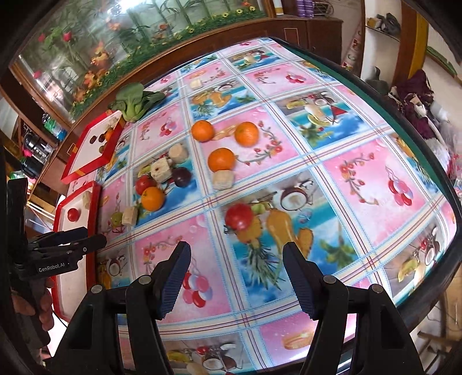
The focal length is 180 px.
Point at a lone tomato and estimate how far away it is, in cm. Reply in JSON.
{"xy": [238, 216], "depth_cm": 18.5}
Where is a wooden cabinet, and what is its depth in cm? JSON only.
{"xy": [188, 55], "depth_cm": 91.2}
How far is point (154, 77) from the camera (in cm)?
95.0
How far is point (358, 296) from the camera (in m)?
0.062
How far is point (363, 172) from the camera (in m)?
0.189
